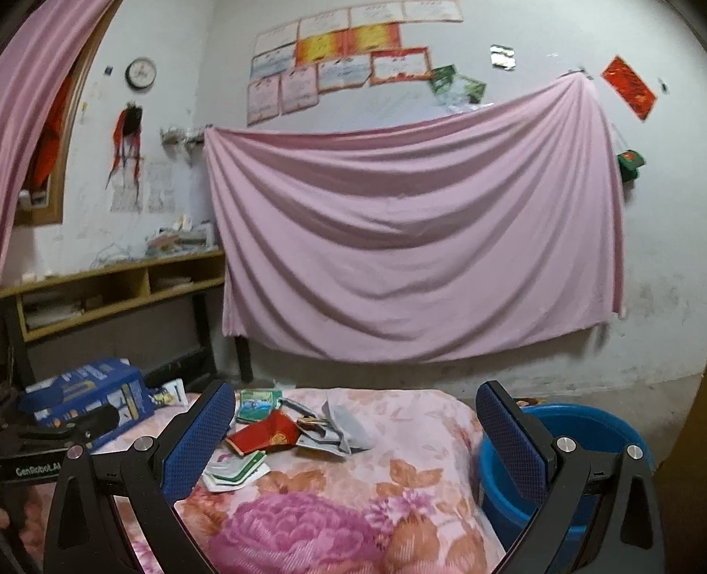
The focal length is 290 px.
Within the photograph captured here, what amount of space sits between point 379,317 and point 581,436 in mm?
845

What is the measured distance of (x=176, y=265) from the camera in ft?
3.579

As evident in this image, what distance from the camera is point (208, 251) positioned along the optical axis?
111.7 cm

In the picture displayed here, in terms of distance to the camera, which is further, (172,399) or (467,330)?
(467,330)

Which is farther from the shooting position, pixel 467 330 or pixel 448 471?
pixel 467 330

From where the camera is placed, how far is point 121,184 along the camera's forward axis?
0.925 meters

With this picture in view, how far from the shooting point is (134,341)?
103.5cm

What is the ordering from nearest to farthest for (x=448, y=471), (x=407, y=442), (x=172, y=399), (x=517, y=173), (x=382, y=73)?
(x=448, y=471)
(x=407, y=442)
(x=172, y=399)
(x=517, y=173)
(x=382, y=73)

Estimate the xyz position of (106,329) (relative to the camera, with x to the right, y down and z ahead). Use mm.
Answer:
(-1066, 168, 889)

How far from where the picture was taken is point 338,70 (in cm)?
106.0

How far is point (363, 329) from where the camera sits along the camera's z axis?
1113 mm

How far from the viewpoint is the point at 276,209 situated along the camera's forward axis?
117.3cm

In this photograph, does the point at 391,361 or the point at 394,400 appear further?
the point at 391,361

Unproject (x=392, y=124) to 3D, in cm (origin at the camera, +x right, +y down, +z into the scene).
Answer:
(16.0, -67.4, 105.0)

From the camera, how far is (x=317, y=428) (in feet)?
0.937

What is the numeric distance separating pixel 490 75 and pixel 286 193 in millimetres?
1048

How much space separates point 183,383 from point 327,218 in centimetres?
112.4

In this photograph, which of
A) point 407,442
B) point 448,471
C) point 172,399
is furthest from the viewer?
point 172,399

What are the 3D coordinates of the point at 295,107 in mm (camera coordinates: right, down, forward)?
(-270, -850, 1144)

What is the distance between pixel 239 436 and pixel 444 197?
1004 mm

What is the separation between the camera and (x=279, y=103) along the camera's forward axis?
116.1 centimetres

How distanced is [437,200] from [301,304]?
2.212ft

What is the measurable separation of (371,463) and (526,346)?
3.474 feet
